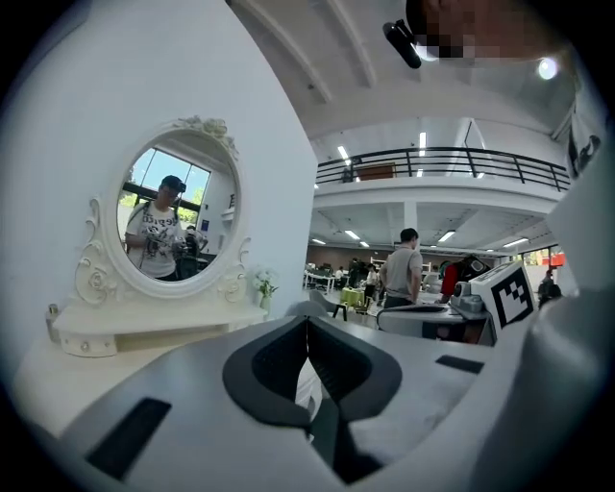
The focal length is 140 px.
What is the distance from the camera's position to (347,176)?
3.164m

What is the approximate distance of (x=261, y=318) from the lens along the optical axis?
0.618 meters

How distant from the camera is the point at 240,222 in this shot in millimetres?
607

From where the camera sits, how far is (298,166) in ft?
3.309

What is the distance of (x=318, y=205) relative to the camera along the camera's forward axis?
10.825ft

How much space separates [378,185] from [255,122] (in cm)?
258.8

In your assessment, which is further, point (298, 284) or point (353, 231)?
point (353, 231)

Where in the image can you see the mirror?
(177, 226)

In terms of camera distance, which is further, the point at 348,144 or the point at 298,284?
the point at 348,144

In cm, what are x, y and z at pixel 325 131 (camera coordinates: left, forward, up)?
(-55.2, 370.4, 346.6)

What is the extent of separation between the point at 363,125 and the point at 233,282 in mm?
4765

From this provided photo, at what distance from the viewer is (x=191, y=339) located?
38.6cm

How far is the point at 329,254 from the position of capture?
602.1 centimetres

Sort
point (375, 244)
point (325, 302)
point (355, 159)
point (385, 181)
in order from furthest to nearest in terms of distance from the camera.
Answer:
point (375, 244), point (355, 159), point (385, 181), point (325, 302)

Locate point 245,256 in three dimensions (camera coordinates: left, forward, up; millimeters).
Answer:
(287, 649, -48)

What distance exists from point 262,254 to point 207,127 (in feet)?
2.109

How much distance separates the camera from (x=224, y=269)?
0.555m

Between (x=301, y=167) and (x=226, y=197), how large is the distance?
68.2 centimetres
